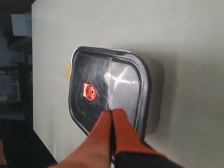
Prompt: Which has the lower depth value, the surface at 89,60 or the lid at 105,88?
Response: the lid at 105,88

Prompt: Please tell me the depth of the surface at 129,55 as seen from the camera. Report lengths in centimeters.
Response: 23.7 centimeters

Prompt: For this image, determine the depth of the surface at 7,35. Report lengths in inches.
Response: 65.9 inches

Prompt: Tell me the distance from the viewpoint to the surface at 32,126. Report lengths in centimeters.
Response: 106.1 centimeters

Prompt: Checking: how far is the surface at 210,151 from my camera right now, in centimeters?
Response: 21.5 centimeters

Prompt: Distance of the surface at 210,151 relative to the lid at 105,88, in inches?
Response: 6.4 inches

